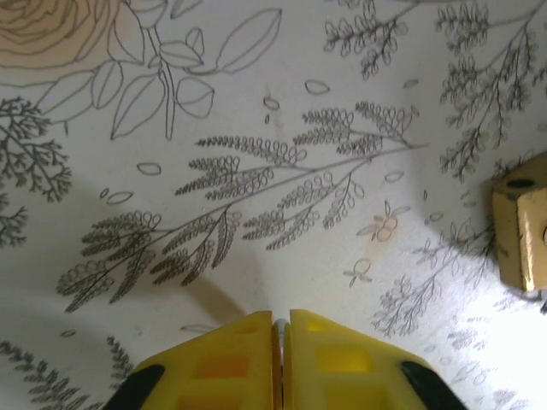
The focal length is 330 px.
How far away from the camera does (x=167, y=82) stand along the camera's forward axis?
0.077 meters

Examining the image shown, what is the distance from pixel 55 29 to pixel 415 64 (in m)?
0.090

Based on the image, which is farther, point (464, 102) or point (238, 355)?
point (464, 102)

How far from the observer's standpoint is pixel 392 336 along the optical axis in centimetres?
12.1

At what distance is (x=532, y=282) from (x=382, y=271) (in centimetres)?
5.2

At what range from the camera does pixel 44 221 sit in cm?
7.8

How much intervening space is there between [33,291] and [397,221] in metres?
0.104

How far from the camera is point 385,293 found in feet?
0.376

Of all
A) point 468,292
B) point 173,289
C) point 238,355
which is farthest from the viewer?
point 468,292

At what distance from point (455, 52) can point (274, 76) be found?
2.21 inches

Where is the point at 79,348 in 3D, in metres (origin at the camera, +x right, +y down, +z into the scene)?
(-0.053, 0.039, 0.089)

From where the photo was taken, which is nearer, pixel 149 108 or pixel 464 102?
pixel 149 108

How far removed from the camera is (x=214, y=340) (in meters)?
0.074

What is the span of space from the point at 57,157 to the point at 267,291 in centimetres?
6.5

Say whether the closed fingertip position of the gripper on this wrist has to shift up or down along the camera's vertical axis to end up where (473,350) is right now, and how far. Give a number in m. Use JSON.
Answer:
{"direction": "down", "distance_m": 0.026}

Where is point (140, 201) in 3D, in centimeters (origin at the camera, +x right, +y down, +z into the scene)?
(-3.4, -0.1, 8.3)

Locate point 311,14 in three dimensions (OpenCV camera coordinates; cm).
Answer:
(0.9, -4.8, 8.3)

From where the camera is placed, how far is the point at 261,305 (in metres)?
0.101

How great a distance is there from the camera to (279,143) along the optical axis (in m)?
0.089

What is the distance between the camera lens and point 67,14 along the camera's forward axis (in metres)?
0.069

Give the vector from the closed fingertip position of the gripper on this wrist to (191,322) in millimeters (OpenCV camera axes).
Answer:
(-26, 0, 2)

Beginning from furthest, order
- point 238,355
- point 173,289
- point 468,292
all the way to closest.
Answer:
point 468,292 > point 173,289 > point 238,355

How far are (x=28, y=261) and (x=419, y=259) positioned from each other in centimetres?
11.5

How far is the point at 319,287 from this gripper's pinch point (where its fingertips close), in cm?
1.9

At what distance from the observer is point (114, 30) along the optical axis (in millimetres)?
72

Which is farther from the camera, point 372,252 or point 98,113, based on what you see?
point 372,252

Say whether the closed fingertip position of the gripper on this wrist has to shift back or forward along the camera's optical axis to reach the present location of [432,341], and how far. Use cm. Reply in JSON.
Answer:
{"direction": "forward", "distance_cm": 3.5}
